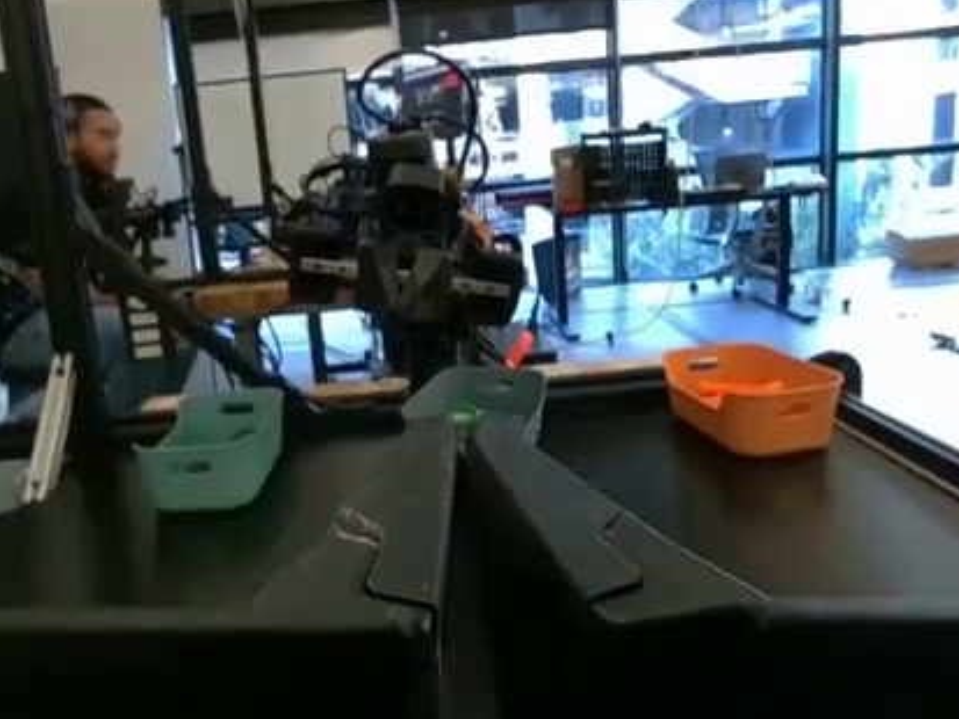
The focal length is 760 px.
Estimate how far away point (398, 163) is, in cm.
63.1
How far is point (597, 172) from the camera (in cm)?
429.7
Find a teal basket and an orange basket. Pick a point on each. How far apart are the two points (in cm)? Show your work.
Teal basket: pixel (472, 390), depth ≈ 72.9 cm
Orange basket: pixel (755, 397), depth ≈ 60.7 cm
Gap in the image plane ≈ 21.6 cm
Depth gap = 72.9 − 60.7 = 12.2 cm
Distance = √(gap in the image plane² + depth gap²) = √(21.6² + 12.2²) = 24.8 cm
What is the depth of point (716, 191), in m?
4.31
